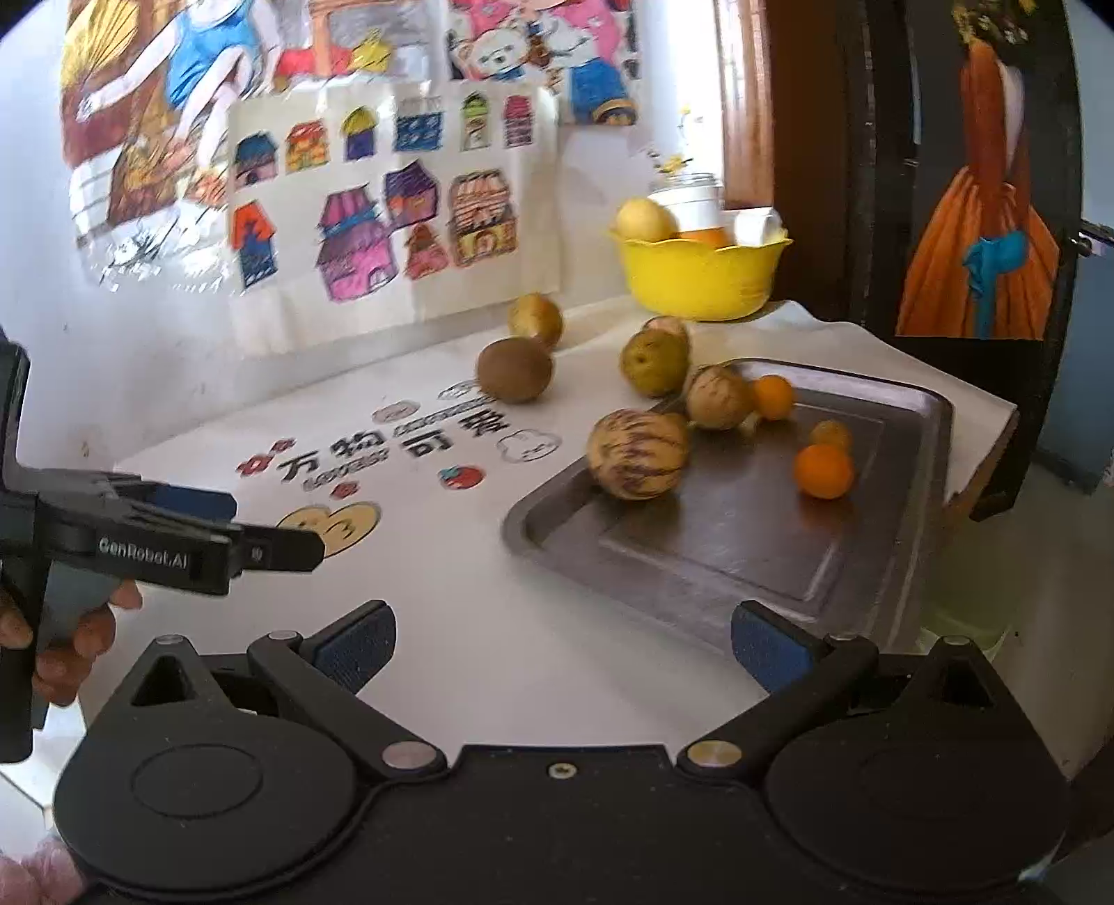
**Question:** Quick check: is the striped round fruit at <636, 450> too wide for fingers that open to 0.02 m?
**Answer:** Yes.

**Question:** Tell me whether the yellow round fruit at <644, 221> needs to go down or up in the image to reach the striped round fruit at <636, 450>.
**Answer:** Down.

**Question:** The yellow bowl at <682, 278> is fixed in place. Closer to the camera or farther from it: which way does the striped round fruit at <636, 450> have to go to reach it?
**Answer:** Farther.

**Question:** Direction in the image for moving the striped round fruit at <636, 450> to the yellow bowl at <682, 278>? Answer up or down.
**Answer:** Up.

